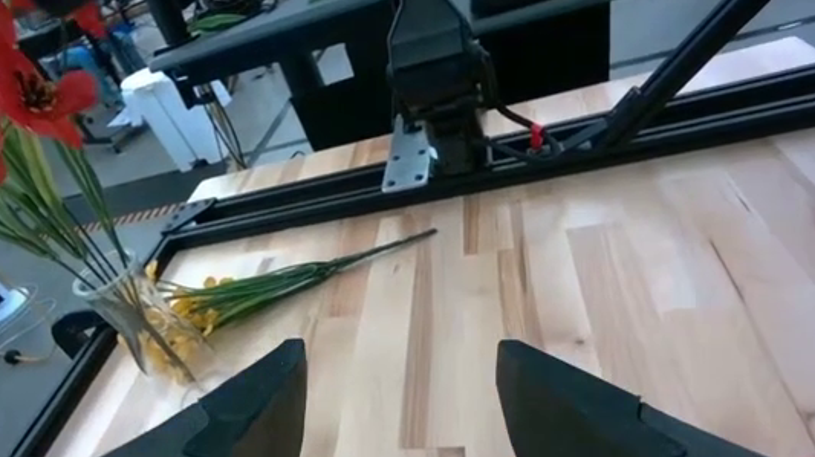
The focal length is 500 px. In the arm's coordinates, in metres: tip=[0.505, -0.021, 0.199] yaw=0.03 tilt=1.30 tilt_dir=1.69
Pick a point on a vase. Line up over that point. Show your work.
Vase: at (165, 343)
Spot straight below the gripper: below the picture
Offset right in the picture ≈ -0.199 m
Offset up in the picture ≈ 0.188 m
Picture right, in the arm's axes = (cos(yaw), sin(yaw)) = (cos(0.03), sin(0.03)) = (1.000, 0.030)
Picture up, in the arm's axes = (-sin(yaw), cos(yaw)) = (-0.030, 1.000)
Move = offset right · picture right + offset up · picture up = -0.199 · (1.000, 0.030) + 0.188 · (-0.030, 1.000) = (-0.205, 0.182) m
Goal = tip + move = (0.505, -0.021) + (-0.205, 0.182) = (0.300, 0.161) m
Distance to move = √((-0.205)² + 0.182²) = 0.274 m
Lined up to begin with (within 0.02 m)? 0.274 ≥ 0.02, so no
